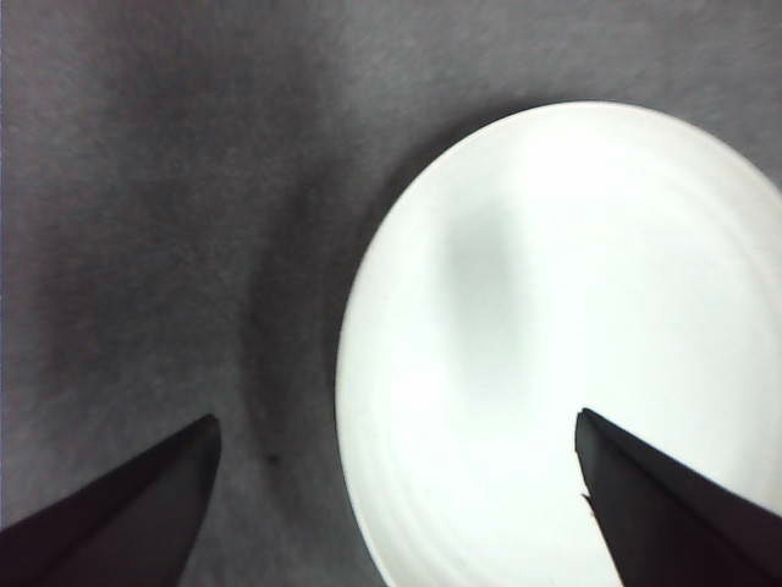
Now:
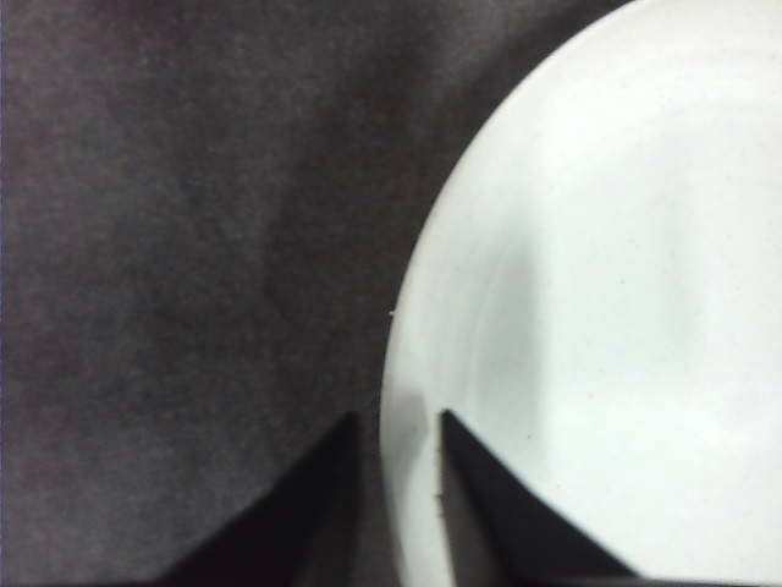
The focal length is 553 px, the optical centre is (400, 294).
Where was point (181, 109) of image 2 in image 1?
[192, 197]
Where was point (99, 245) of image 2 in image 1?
[135, 290]
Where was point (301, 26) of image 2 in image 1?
[274, 142]
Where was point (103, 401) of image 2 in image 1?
[136, 401]
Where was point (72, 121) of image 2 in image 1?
[117, 207]
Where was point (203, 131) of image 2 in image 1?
[208, 211]
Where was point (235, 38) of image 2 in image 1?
[229, 150]
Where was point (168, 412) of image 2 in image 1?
[182, 407]
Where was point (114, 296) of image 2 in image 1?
[145, 325]
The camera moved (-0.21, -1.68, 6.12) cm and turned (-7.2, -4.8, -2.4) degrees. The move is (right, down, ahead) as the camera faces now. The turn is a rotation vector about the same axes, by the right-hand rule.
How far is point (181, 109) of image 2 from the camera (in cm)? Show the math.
In image 1: (192, 197)
Lens distortion: small
With the camera's turn undone = (192, 197) rotated by (7.2, 4.8, 2.4) degrees = (244, 119)
Parallax in x = 244 - 181 = 63 px
Pixels from centre = 244 - 400 = -156 px
Depth = (focal length × move right - pixels from centre × move ahead) / parallax = (553 × (-0.21) - (-156) × 6.12) / 63 = (-116.13 - (-954.72)) / 63 = 838.59 / 63 = 13.3 cm
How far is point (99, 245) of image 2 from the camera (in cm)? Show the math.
In image 1: (135, 290)
Lens distortion: small
With the camera's turn undone = (135, 290) rotated by (7.2, 4.8, 2.4) degrees = (189, 212)
Parallax in x = 189 - 99 = 90 px
Pixels from centre = 189 - 400 = -211 px
Depth = (focal length × move right - pixels from centre × move ahead) / parallax = (553 × (-0.21) - (-211) × 6.12) / 90 = (-116.13 - (-1291.32)) / 90 = 1175.19 / 90 = 13.1 cm
